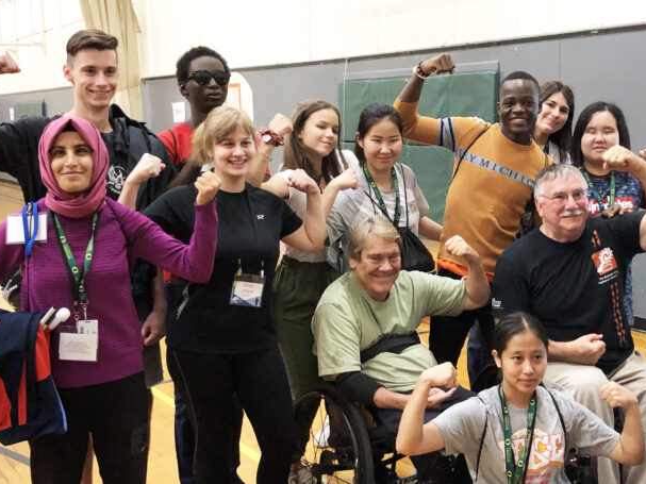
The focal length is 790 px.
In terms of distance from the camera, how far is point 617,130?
114 inches

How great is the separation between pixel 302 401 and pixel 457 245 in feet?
2.45

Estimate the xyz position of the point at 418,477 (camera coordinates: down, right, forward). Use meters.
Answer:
(0.71, 0.29, 2.39)

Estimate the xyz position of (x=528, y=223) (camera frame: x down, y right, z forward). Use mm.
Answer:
(-68, 771, 2929)

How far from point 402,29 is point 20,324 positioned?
6.56 meters

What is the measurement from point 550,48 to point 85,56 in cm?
427

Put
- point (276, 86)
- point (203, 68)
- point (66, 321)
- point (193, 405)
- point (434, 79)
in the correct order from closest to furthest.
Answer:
point (66, 321), point (193, 405), point (203, 68), point (434, 79), point (276, 86)

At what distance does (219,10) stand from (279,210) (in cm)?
925

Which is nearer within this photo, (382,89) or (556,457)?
(556,457)

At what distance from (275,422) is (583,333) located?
1.04 metres

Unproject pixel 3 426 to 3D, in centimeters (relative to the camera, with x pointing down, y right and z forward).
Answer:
(44, -76, 198)

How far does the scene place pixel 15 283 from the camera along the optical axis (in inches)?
89.9

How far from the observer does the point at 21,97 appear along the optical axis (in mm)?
19509

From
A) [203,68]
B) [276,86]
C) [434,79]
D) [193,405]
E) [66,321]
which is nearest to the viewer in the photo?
[66,321]

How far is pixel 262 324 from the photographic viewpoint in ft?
8.08

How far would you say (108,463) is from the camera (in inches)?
85.0

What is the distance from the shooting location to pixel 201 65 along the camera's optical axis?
296 cm

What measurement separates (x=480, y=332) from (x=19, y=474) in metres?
2.10

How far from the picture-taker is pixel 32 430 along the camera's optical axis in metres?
1.98

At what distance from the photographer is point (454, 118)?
3159 mm

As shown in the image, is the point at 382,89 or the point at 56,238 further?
the point at 382,89

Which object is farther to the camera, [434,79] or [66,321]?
[434,79]

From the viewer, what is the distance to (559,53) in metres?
5.82
